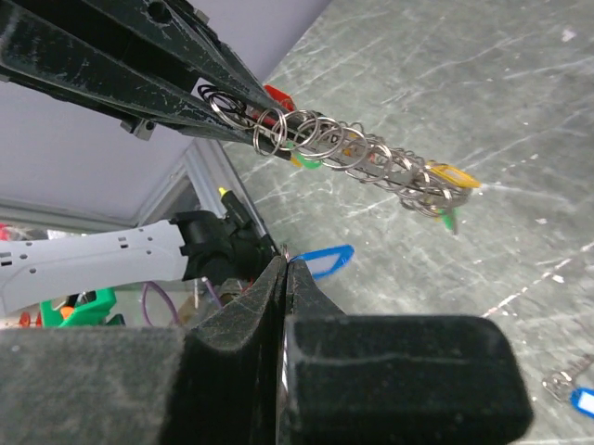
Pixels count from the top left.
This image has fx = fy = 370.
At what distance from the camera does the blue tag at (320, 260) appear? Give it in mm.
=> 511 mm from the camera.
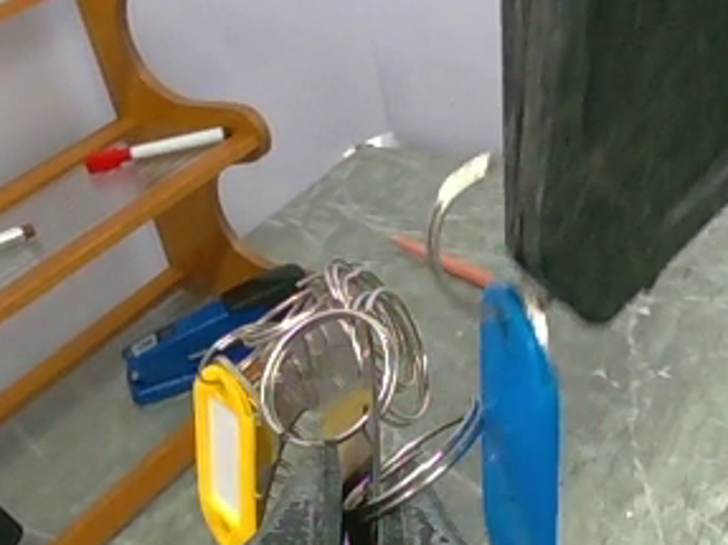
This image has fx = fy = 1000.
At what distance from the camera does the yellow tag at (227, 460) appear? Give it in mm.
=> 219 mm from the camera.
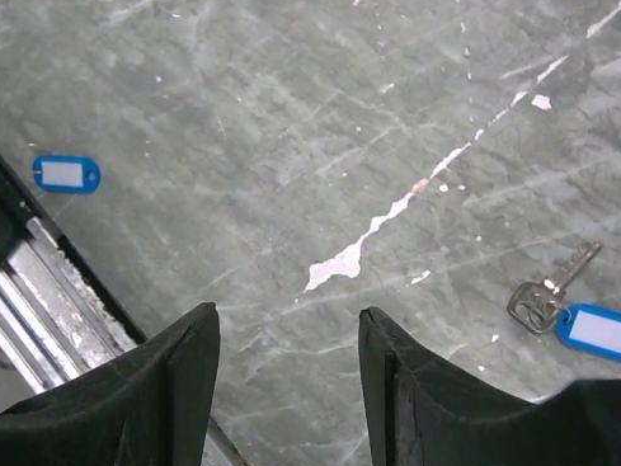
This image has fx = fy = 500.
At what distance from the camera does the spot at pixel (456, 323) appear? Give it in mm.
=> 260 mm from the camera.
